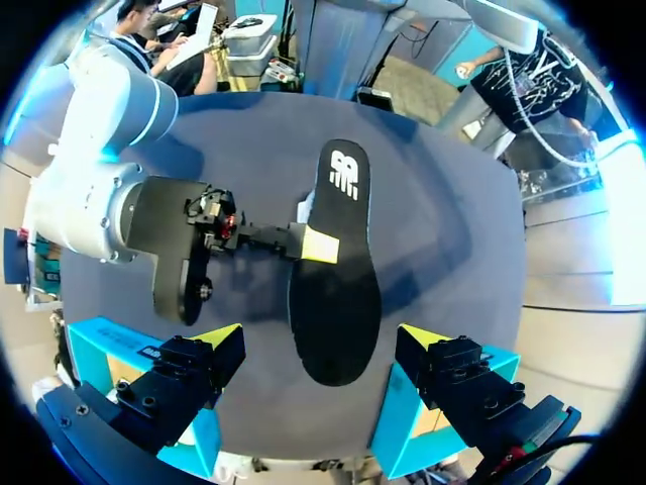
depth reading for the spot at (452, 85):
1.60 metres
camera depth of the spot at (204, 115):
0.41 metres
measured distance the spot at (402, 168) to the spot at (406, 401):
0.53 metres
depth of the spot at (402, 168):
0.47 metres
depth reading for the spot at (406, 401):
0.32 metres
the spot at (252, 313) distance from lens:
0.39 metres
